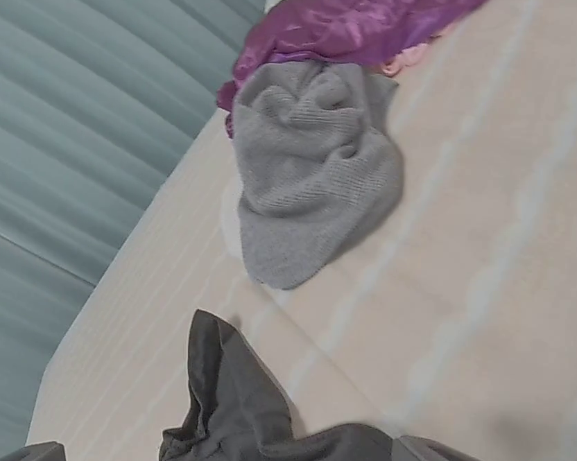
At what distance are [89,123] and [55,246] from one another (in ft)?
1.792

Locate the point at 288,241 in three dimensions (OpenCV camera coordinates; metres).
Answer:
(0.000, 0.009, 0.288)

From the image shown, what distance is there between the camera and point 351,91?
0.313 meters

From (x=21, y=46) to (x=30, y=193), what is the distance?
59.2 centimetres

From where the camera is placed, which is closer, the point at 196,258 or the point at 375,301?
the point at 375,301

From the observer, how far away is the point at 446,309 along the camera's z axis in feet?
0.624

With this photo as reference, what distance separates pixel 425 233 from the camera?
231mm

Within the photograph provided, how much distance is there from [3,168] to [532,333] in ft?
5.340

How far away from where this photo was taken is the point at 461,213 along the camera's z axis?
21.9 centimetres

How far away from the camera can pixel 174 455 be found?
25.2cm

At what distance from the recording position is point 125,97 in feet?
4.219

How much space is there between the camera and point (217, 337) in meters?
0.302

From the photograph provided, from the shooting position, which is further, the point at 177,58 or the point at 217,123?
the point at 177,58

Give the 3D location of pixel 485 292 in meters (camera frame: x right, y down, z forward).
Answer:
(0.104, 0.030, 0.179)

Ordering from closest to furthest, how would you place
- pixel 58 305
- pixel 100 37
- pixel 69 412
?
pixel 69 412 → pixel 100 37 → pixel 58 305

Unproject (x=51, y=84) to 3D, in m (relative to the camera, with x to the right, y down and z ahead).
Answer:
(-0.882, -0.589, 1.153)

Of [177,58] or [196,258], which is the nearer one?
[196,258]

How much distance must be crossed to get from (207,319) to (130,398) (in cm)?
22.5

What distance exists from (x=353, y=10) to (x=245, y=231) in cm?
26.1

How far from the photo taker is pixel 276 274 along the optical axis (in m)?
0.299

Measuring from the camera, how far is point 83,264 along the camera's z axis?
1.403 m

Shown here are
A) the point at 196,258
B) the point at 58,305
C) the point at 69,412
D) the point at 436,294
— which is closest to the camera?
the point at 436,294

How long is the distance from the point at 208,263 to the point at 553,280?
0.384 m
